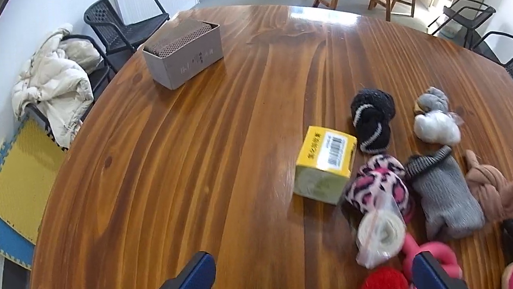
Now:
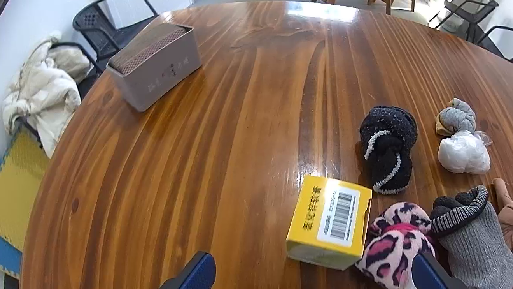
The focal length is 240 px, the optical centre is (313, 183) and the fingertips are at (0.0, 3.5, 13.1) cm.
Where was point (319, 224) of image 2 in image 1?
[319, 155]
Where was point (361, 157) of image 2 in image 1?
[351, 126]
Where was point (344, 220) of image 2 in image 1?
[336, 154]
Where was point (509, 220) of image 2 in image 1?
[475, 178]
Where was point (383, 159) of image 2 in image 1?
[367, 125]
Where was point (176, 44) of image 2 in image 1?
[206, 36]
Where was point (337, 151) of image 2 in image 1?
[333, 121]
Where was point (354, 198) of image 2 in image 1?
[343, 141]
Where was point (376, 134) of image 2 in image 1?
[361, 106]
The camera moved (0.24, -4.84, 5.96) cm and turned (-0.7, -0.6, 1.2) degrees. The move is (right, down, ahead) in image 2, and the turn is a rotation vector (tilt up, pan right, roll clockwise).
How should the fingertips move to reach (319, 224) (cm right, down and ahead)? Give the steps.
In image 1: (319, 155)
Lens distortion: small
Without the rotation = (319, 155) rotated by (0.7, 0.6, -1.2) degrees = (321, 152)
Disparity in y = 152 - 224 = -72 px
Pixels from centre = 152 - 183 = -31 px
Depth = (focal length * move down - pixels from centre * move ahead) / disparity = (240 * (-4.84) - (-31) * 5.96) / (-72) = (-1161.6 - (-184.76)) / (-72) = -976.84 / (-72) = 13.6 cm
Right of the camera = (x - centre x) * depth / focal length = (319 - 313) * 13.6 / 240 = 0.3 cm
Down from the camera = (y - centre y) * depth / focal length = (224 - 183) * 13.6 / 240 = 2.3 cm
Offset = (right, down, depth) - fingertips = (0.3, 2.3, 13.6) - (0.0, 3.5, 13.1) = (0.3, -1.2, 0.5) cm
Between the fingers? maybe
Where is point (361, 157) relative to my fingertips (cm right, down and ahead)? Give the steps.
In image 1: (351, 126)
Lens distortion: small
Without the rotation = (351, 126) rotated by (0.7, 0.6, -1.2) degrees = (352, 122)
Disparity in y = 122 - 157 = -35 px
Pixels from centre = 122 - 183 = -61 px
Depth = (focal length * move down - pixels from centre * move ahead) / disparity = (240 * (-4.84) - (-61) * 5.96) / (-35) = (-1161.6 - (-363.56)) / (-35) = -798.04 / (-35) = 22.8 cm
Right of the camera = (x - centre x) * depth / focal length = (361 - 313) * 22.8 / 240 = 4.6 cm
Down from the camera = (y - centre y) * depth / focal length = (157 - 183) * 22.8 / 240 = -2.5 cm
Offset = (right, down, depth) - fingertips = (4.6, -2.5, 22.8) - (0.0, 3.5, 13.1) = (4.6, -6.0, 9.7) cm
Between the fingers? no
